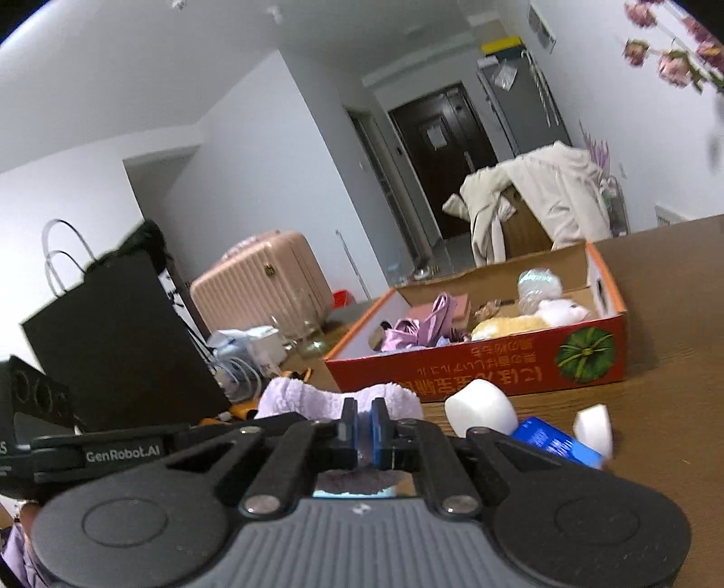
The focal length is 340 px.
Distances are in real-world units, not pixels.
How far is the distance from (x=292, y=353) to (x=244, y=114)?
10.078 feet

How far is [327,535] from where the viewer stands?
48mm

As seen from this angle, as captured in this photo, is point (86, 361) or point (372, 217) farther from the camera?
point (372, 217)

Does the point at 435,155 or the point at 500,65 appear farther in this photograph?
the point at 435,155

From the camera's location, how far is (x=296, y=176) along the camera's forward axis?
281.9cm

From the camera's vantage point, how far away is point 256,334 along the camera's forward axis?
2.128ft

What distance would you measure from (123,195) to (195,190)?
1.159 meters

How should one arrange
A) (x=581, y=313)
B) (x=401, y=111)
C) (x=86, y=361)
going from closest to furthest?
(x=581, y=313) → (x=86, y=361) → (x=401, y=111)

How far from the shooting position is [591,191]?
0.842 m

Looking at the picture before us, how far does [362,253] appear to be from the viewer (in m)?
2.987

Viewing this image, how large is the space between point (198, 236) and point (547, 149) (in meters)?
3.780

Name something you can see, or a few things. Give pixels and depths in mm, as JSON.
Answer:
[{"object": "blue packet", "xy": [556, 441], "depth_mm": 201}, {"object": "black bag", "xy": [118, 334], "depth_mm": 409}]

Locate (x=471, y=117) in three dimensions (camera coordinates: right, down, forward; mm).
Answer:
(1451, -2828, 3739)

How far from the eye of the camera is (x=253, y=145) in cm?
279.8

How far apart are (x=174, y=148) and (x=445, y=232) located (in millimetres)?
3781

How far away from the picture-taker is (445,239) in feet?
15.774

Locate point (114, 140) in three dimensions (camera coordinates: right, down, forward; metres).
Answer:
(-2.322, -1.740, 2.124)

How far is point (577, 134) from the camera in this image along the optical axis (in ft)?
6.092
